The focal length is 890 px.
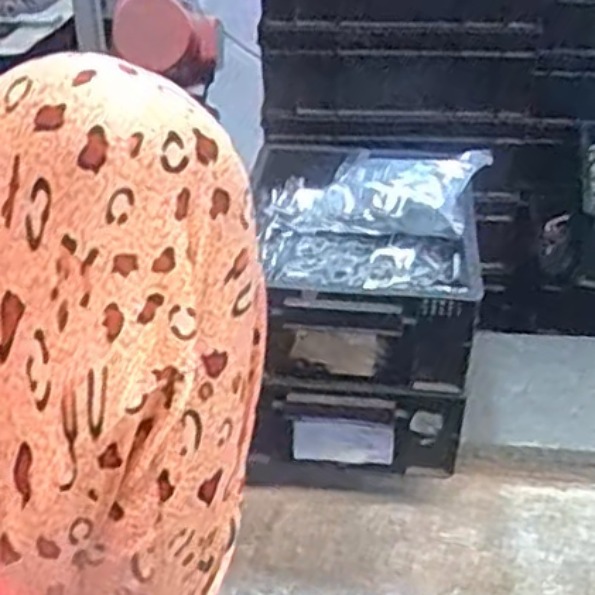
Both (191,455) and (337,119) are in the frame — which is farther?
(337,119)

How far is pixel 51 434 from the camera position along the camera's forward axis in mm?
287

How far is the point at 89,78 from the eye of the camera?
0.30m

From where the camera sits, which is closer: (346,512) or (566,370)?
(346,512)

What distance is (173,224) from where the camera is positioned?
0.30 meters

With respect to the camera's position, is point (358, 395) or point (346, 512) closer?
point (358, 395)

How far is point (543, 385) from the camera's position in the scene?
1.05 metres

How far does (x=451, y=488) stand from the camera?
0.95 m

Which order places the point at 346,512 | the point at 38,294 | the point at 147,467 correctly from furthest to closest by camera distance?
1. the point at 346,512
2. the point at 147,467
3. the point at 38,294

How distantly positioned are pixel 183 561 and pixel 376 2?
34.12 inches

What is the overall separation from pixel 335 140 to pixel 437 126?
5.09 inches

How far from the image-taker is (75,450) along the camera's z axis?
0.953 feet

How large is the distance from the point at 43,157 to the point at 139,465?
110 millimetres

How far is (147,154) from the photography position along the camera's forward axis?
294 millimetres

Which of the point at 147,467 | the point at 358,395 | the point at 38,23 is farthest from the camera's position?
the point at 38,23

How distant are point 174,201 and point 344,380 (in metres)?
0.56

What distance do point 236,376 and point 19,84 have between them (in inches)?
4.95

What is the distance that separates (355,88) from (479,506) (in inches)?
21.48

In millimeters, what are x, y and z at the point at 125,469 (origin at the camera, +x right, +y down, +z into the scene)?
(-61, 61, 312)

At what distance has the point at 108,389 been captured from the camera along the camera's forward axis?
0.29 metres

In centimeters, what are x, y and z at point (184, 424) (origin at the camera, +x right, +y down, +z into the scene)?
(-4.0, 4.5, 31.4)

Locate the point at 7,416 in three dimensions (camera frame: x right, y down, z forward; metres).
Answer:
(-0.093, 0.038, 0.285)

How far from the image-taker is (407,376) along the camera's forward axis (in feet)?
2.72
